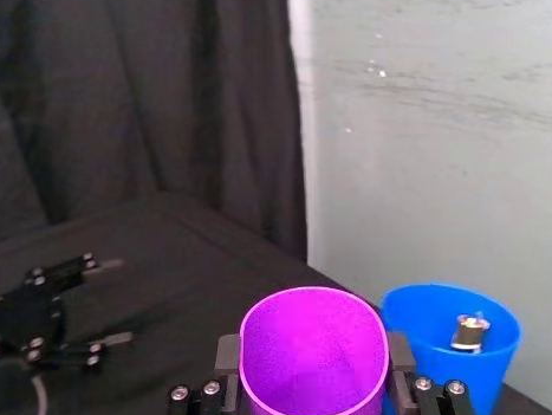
Pixel [17, 247] and the purple cup at [315, 371]: which of them is farther from the lens?
[a] pixel [17, 247]
[b] the purple cup at [315, 371]
=> a
Say which is more distant from the camera: pixel [105, 241] or pixel [322, 164].
[a] pixel [105, 241]
[b] pixel [322, 164]
=> b
Depth of pixel [235, 0] from the viewer?
[a] 45.3 cm
[b] 80.1 cm
[c] 249.9 cm
[d] 141.4 cm
=> b
What depth does the camera see pixel [300, 148] at?
[a] 93.3 cm
[b] 50.0 cm
=> a
I'd like the distance from the camera to pixel [141, 115].
[a] 80.7 cm
[b] 138.9 cm
=> a
What's the distance to pixel [277, 169] from the camera position?
[a] 193.9 cm
[b] 135.1 cm
[c] 278.3 cm
[d] 94.2 cm
=> d
Pixel [300, 148] to the purple cup at [315, 371], how far?
[a] 48.8 cm
[b] 77.7 cm
[c] 123.7 cm
[d] 30.6 cm
=> b
